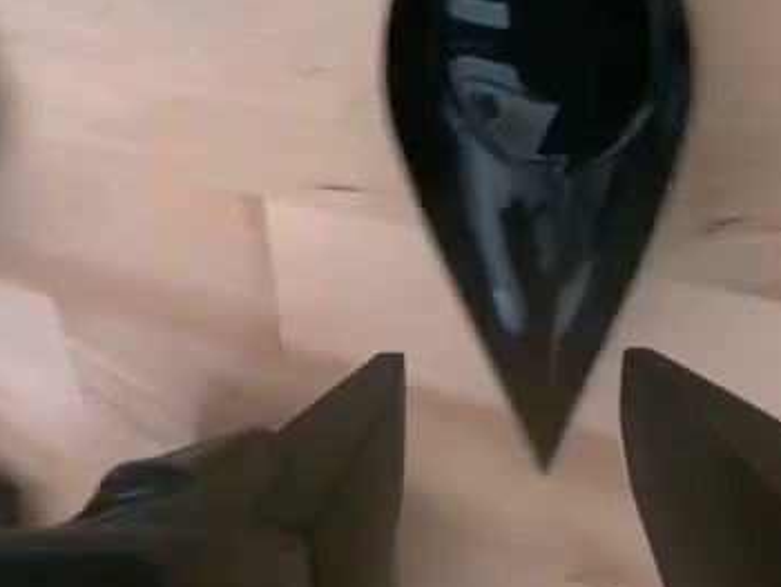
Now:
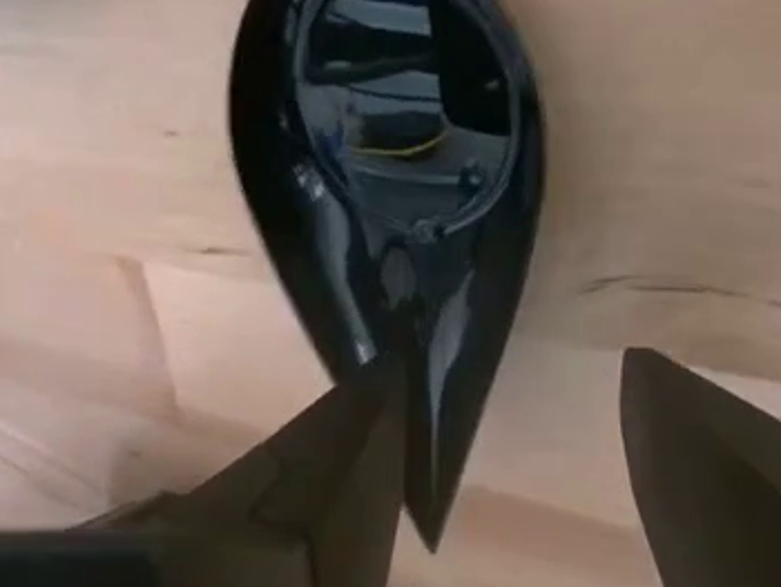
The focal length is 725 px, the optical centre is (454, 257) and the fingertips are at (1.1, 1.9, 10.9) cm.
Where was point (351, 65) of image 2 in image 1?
[507, 4]
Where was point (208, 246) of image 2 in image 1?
[333, 184]
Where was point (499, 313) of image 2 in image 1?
[626, 254]
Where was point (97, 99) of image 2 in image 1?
[239, 35]
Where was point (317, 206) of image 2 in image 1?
[457, 145]
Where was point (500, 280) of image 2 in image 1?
[630, 222]
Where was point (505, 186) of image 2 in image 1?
[642, 129]
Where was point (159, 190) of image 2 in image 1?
[290, 128]
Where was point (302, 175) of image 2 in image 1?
[446, 114]
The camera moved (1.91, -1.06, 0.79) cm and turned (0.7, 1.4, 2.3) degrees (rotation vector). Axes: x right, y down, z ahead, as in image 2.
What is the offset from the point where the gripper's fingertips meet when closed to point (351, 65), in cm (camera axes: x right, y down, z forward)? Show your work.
Same point in image 1: (507, 4)
Lens distortion: small
Corrected for the turn = (507, 4) rotated by (-0.7, -1.4, -2.3) degrees = (479, 13)
Disparity in x = 479 - 351 = 128 px
Pixels from centre = 479 - 454 = 25 px
Depth = (focal length * move right - pixels from centre * move ahead) / disparity = (725 * 1.91 - 25 * 0.79) / 128 = (1384.75 - 19.75) / 128 = 1365 / 128 = 10.7 cm
Right of the camera = (x - centre x) * depth / focal length = (351 - 454) * 10.7 / 725 = -1.5 cm
Down from the camera = (y - centre y) * depth / focal length = (65 - 257) * 10.7 / 725 = -2.8 cm
From the fingertips = (right, down, depth) - fingertips = (-1.5, -2.8, 10.7) - (1.1, 1.9, 10.9) = (-2.6, -4.7, -0.2) cm
Would the fingertips close on that exact spot? no
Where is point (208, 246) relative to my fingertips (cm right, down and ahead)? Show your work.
Same point in image 1: (333, 184)
Lens distortion: small
Corrected for the turn = (333, 184) rotated by (-0.7, -1.4, -2.3) degrees = (312, 198)
Disparity in x = 312 - 208 = 104 px
Pixels from centre = 312 - 454 = -142 px
Depth = (focal length * move right - pixels from centre * move ahead) / disparity = (725 * 1.91 - (-142) * 0.79) / 104 = (1384.75 - (-112.18)) / 104 = 1496.93 / 104 = 14.4 cm
Right of the camera = (x - centre x) * depth / focal length = (208 - 454) * 14.4 / 725 = -4.9 cm
Down from the camera = (y - centre y) * depth / focal length = (246 - 257) * 14.4 / 725 = -0.2 cm
From the fingertips = (right, down, depth) - fingertips = (-4.9, -0.2, 14.4) - (1.1, 1.9, 10.9) = (-6.0, -2.1, 3.5) cm
Would the fingertips close on that exact spot? no
